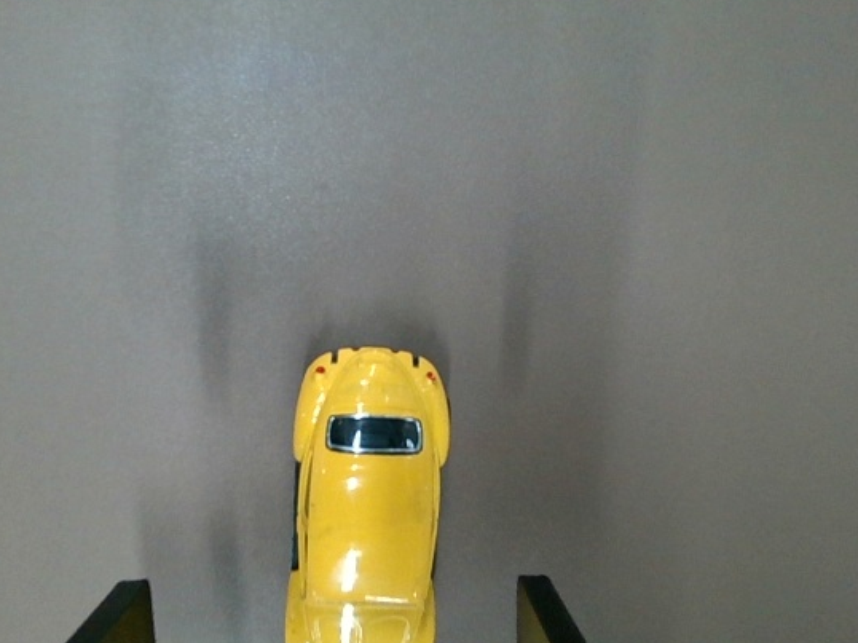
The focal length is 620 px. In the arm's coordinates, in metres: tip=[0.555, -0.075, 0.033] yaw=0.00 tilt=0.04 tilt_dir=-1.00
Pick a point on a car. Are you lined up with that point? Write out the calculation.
Car: pixel (362, 511)
Spot straight below the gripper: (339, 556)
Error right in the image ≈ 0.007 m
Error up in the image ≈ 0.013 m
Image right, in the arm's axes = (cos(yaw), sin(yaw)) = (cos(0.00), sin(0.00)) = (1.000, 0.000)
Image up, in the arm's axes = (-sin(yaw), cos(yaw)) = (0.000, 1.000)
Move = error right × image right + error up × image up = 0.007 × (1.000, 0.000) + 0.013 × (0.000, 1.000) = (0.007, 0.013) m
Goal = tip + move = (0.555, -0.075) + (0.007, 0.013) = (0.562, -0.062) m
Distance to move = √(0.007² + 0.013²) = 0.015 m
Lined up (within 0.02 m)? 0.015 < 0.02, so yes
